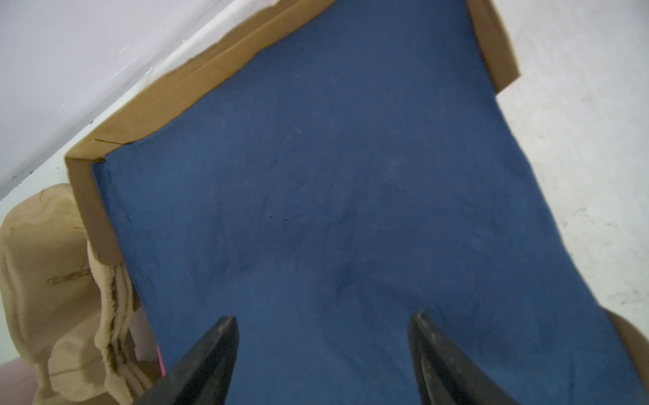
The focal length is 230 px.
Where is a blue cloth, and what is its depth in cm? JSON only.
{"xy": [334, 176], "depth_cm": 14.0}
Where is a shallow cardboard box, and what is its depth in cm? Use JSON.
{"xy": [176, 95], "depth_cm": 15.9}
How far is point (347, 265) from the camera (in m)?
0.14
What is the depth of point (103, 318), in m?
0.14
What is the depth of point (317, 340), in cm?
14.6
